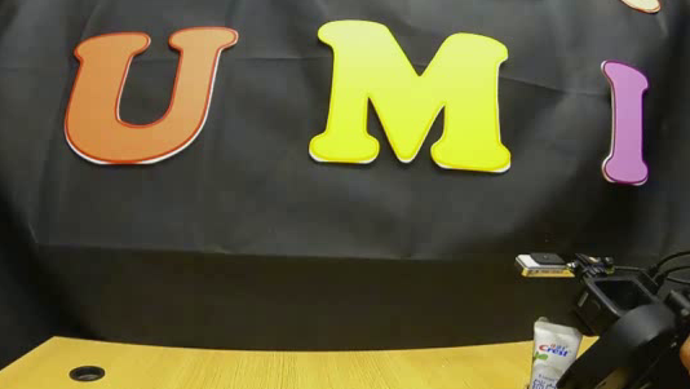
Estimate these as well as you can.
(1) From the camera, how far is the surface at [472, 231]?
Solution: About 65.0 centimeters
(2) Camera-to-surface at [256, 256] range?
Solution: About 58.2 centimeters
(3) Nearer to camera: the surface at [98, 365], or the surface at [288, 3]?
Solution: The surface at [98, 365]
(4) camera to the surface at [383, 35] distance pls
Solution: About 66.2 centimeters
